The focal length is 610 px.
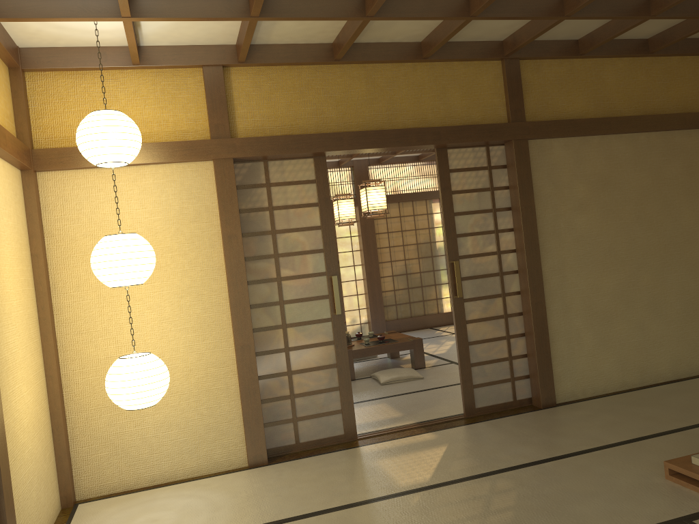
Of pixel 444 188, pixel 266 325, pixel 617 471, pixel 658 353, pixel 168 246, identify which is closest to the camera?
pixel 617 471

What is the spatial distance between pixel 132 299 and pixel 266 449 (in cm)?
144

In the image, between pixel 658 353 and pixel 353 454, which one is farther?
pixel 658 353

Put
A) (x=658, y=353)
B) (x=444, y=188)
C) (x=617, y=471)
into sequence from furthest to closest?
(x=658, y=353)
(x=444, y=188)
(x=617, y=471)

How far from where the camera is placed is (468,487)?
140 inches

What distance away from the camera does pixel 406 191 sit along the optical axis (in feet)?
34.4

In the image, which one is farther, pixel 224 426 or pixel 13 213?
pixel 224 426

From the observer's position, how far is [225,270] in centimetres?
438

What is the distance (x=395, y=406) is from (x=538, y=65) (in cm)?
324

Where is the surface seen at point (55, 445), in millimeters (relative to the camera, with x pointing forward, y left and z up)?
(3966, 1925, -1205)

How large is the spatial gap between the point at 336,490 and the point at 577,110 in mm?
3690

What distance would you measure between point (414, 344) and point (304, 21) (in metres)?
4.14

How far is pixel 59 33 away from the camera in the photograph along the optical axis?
3.81m

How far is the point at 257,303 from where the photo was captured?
4.57 meters

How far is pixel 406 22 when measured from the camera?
431 cm

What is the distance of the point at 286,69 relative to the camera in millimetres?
4519

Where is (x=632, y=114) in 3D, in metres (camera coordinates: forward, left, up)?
(5.35, -2.50, 1.30)

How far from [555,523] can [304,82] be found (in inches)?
132

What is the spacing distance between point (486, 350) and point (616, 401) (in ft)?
3.64

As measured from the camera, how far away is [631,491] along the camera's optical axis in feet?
10.7

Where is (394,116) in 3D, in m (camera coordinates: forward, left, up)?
(4.75, -0.36, 1.14)

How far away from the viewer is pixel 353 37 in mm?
4124

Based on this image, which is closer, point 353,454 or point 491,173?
point 353,454
